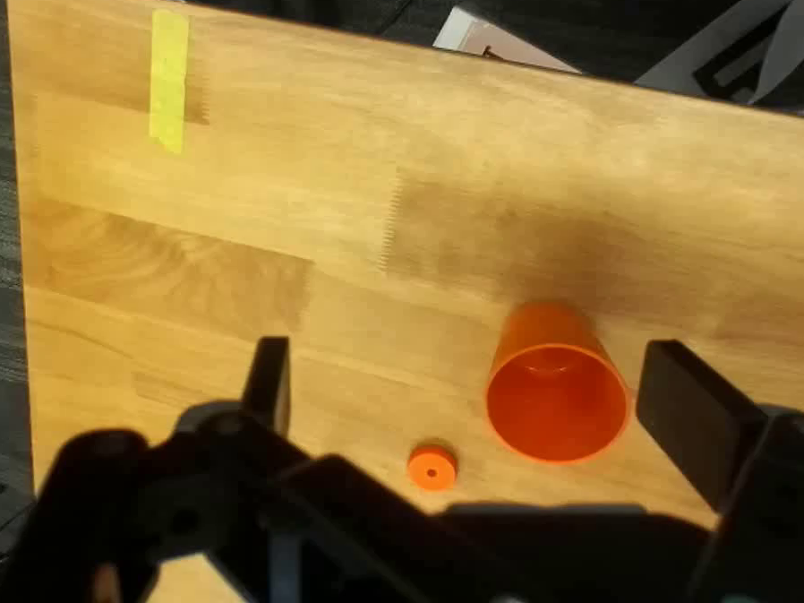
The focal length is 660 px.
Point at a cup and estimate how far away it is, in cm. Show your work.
Pixel: (555, 389)
Opposite edges: (508, 318), (589, 458)
Size in pixels = √((589 - 508)² + (458 - 318)²) = 162 px
Actual size ≈ 9.5 cm
Distance from the camera = focal length · actual size / size in pixels = 660 · 9.5 / 162 = 38.7 cm
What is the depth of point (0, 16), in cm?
124.2
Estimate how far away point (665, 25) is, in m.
1.01
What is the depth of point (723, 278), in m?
0.40
